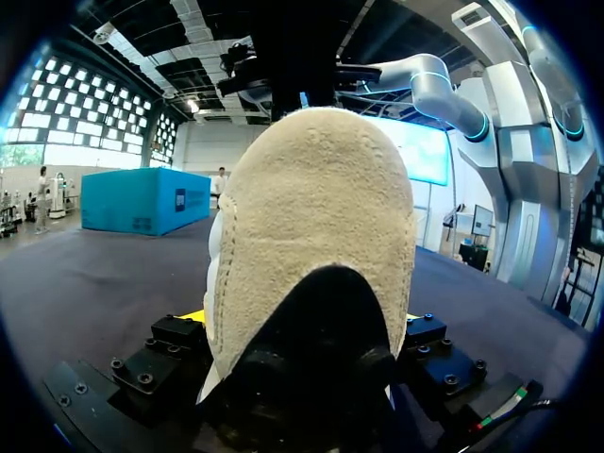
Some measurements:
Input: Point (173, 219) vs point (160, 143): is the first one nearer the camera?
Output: yes
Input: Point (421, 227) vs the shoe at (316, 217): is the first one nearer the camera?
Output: no
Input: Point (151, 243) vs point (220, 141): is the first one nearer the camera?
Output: yes
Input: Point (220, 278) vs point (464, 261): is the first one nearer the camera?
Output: yes
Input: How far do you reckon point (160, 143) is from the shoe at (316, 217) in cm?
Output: My estimate is 719.8 cm.
